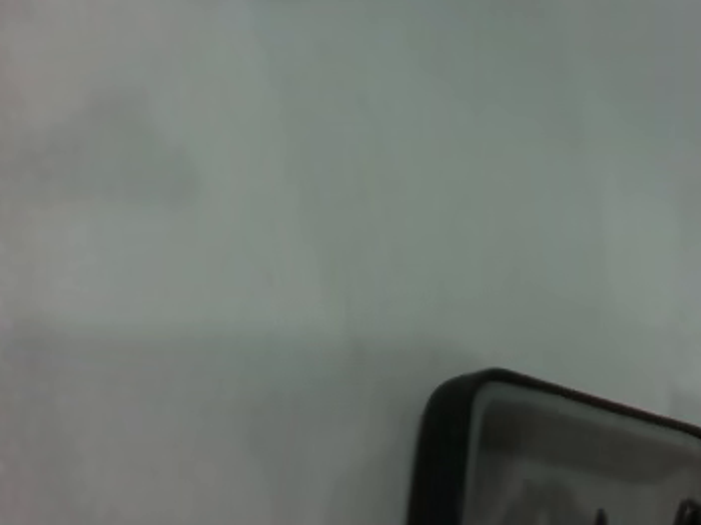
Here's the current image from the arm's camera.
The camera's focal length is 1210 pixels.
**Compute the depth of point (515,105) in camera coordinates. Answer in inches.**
~8.9 inches

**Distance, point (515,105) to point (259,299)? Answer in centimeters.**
~6.8 centimeters

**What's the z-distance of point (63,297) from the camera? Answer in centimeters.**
~17.2 centimeters

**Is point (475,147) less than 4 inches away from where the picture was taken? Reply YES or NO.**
NO

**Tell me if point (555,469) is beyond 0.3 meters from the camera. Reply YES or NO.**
NO

